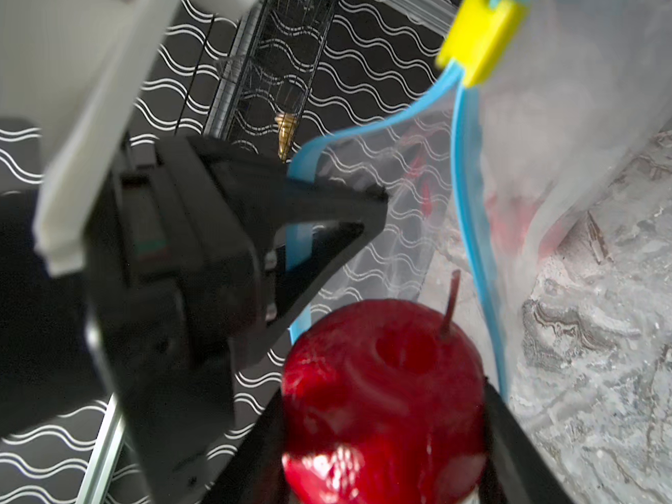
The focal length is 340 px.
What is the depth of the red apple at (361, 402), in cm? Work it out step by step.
Physical size ≈ 4.7 cm
Opposite edges: (283, 404), (483, 399)
Size in pixels = sqrt((483 - 283)^2 + (404 - 399)^2) = 200 px
Distance = focal length * physical size / size in pixels = 340 * 4.7 / 200 = 8.0 cm
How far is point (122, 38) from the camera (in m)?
0.063
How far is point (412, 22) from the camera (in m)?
0.626
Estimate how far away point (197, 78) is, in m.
0.513
